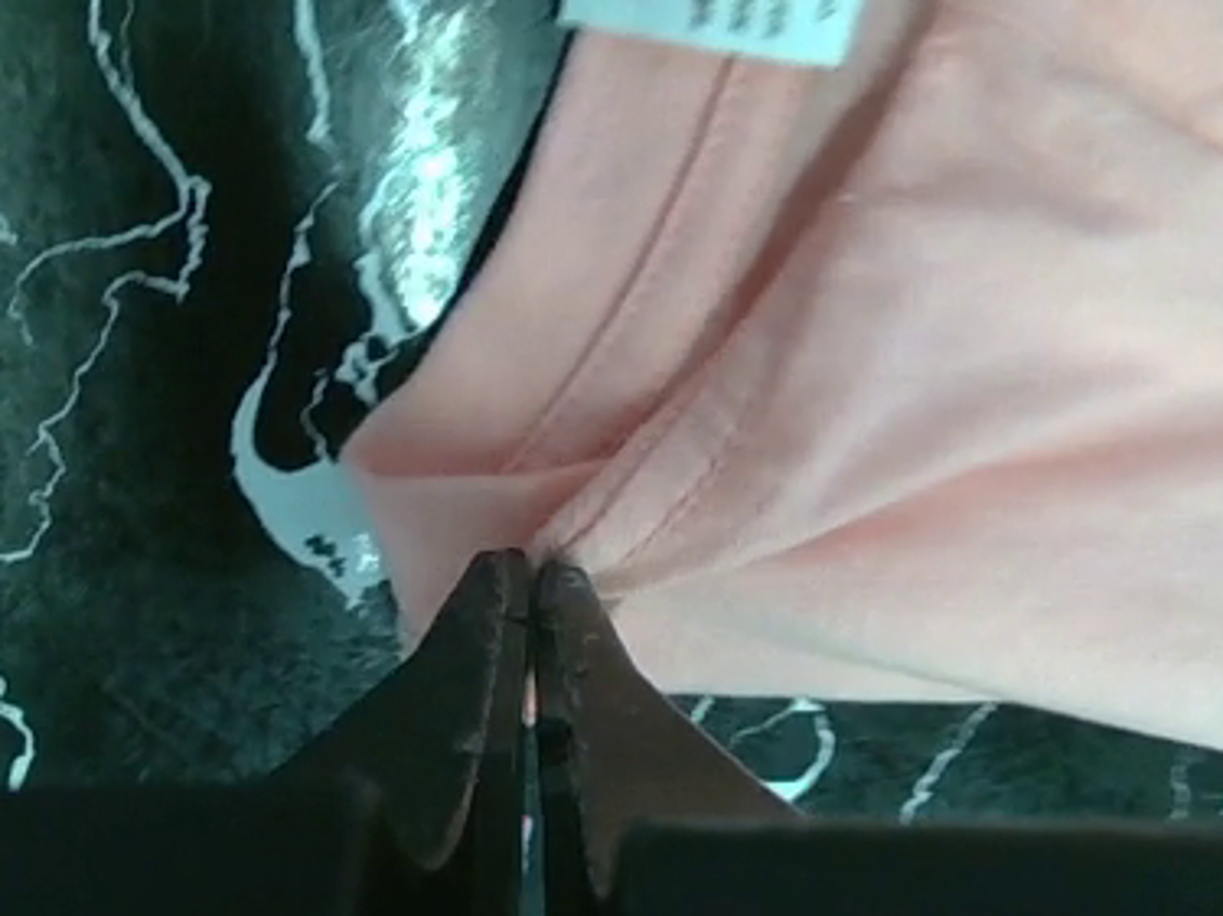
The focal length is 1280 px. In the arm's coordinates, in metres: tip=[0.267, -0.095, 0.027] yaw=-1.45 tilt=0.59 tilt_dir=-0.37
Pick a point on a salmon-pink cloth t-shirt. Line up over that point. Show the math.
Salmon-pink cloth t-shirt: pixel (1103, 356)
Where the gripper would land: (507, 555)
Offset right in the image ≈ 0.080 m
Offset up in the image ≈ 0.022 m
Image right, in the arm's axes = (cos(yaw), sin(yaw)) = (cos(-1.45), sin(-1.45)) = (0.121, -0.993)
Image up, in the arm's axes = (-sin(yaw), cos(yaw)) = (0.993, 0.121)
Move = offset right × image right + offset up × image up = 0.080 × (0.121, -0.993) + 0.022 × (0.993, 0.121) = (0.032, -0.077) m
Goal = tip + move = (0.267, -0.095) + (0.032, -0.077) = (0.299, -0.172) m
Length of the move = √(0.032² + (-0.077)²) = 0.083 m
Already lined up (within 0.02 m)? 0.083 ≥ 0.02, so no
